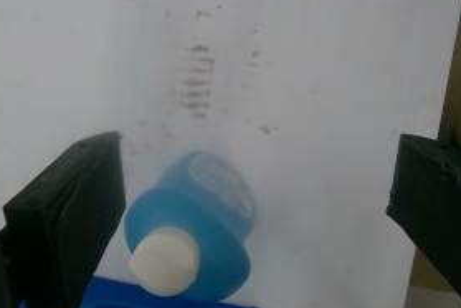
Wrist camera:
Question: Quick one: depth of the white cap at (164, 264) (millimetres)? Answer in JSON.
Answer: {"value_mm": 175}

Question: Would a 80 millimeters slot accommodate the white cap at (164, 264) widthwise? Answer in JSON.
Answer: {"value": true}

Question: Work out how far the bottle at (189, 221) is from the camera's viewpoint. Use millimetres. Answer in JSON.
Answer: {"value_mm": 200}

